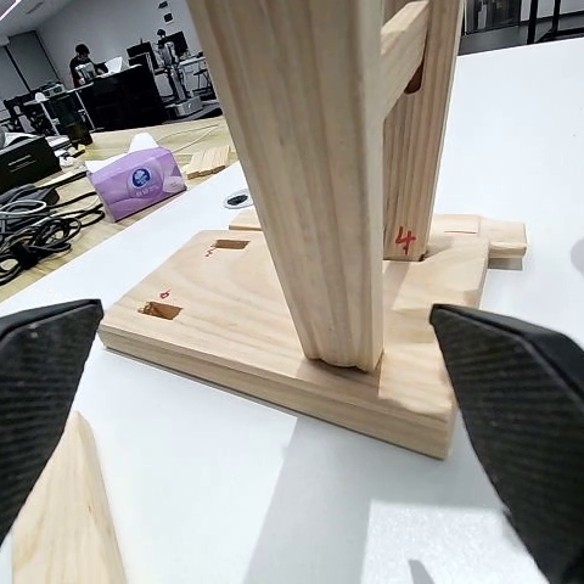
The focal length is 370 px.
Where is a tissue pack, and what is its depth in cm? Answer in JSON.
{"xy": [145, 177], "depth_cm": 53.0}
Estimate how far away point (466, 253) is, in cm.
22.2
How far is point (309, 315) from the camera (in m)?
0.134
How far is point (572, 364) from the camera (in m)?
0.059
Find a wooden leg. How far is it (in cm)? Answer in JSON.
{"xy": [416, 122], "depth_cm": 18.1}
